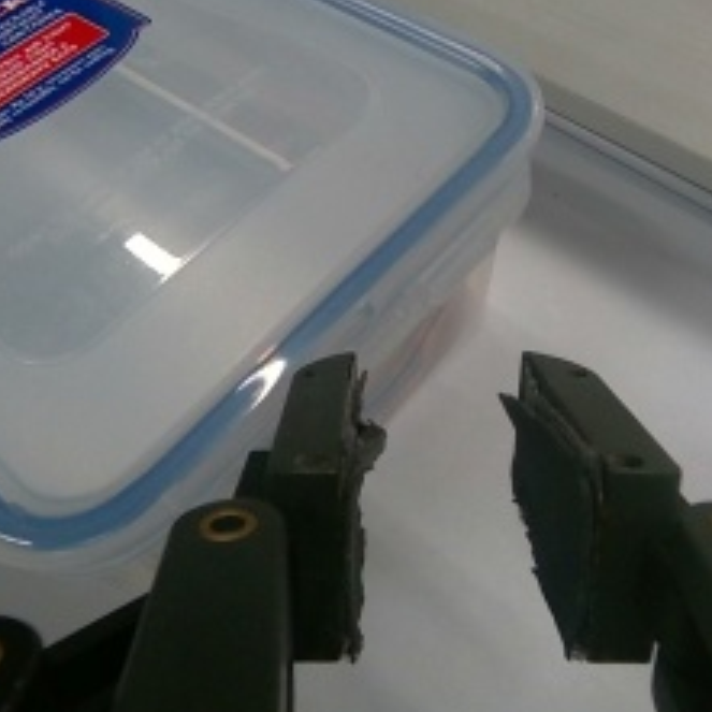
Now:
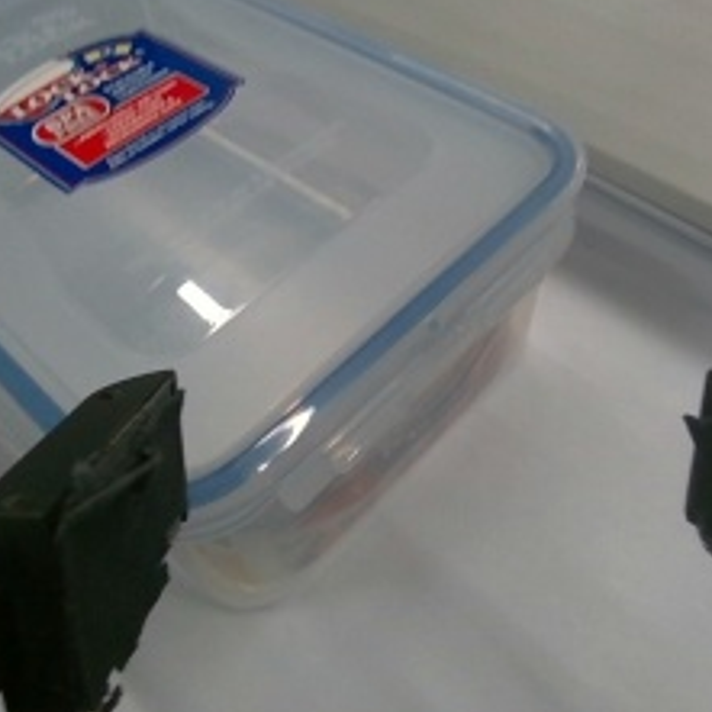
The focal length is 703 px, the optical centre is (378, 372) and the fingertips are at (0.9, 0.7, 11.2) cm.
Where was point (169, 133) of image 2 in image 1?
[61, 86]
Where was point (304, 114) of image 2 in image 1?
[232, 56]
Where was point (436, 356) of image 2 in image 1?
[371, 346]
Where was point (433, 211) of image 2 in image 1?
[372, 170]
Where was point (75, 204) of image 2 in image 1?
out of view
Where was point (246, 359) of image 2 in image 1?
[162, 350]
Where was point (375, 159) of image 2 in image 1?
[306, 109]
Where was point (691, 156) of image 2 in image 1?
[664, 93]
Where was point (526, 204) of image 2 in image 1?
[476, 160]
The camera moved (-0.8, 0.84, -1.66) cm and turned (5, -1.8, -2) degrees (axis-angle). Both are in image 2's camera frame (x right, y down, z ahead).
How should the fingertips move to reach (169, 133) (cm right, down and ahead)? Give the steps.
In image 1: (61, 86)
Lens distortion: small
With the camera's turn undone = (61, 86) rotated by (-5, 1.8, 2) degrees = (105, 149)
Disparity in x = 105 − 169 = -64 px
Pixels from centre = 105 − 378 = -273 px
Depth = (focal length × move right − pixels from centre × move ahead) ÷ disparity = (703 × (-0.8) − (-273) × (-1.66)) ÷ (-64) = (-562.4 − 453.18) ÷ (-64) = -1015.58 ÷ (-64) = 15.9 cm
Right of the camera = (x − centre x) × depth ÷ focal length = (169 − 378) × 15.9 ÷ 703 = -4.7 cm
Down from the camera = (y − centre y) × depth ÷ focal length = (133 − 372) × 15.9 ÷ 703 = -5.4 cm
Offset = (right, down, depth) − fingertips = (-4.7, -5.4, 15.9) − (0.9, 0.7, 11.2) = (-5.6, -6.1, 4.7) cm
Would closing now pinch that exact spot? no
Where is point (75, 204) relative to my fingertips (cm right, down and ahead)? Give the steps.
In image 1: out of view, so can't triangulate
Depth ≈ 15.3 cm
Right of the camera = (x − centre x) × depth ÷ focal length = (75 − 378) × 15.3 ÷ 703 = -6.6 cm
Down from the camera = (y − centre y) × depth ÷ focal length = (204 − 372) × 15.3 ÷ 703 = -3.7 cm
Offset = (right, down, depth) − fingertips = (-6.6, -3.7, 15.3) − (0.9, 0.7, 11.2) = (-7.5, -4.4, 4.1) cm
Would closing now pinch that exact spot? no
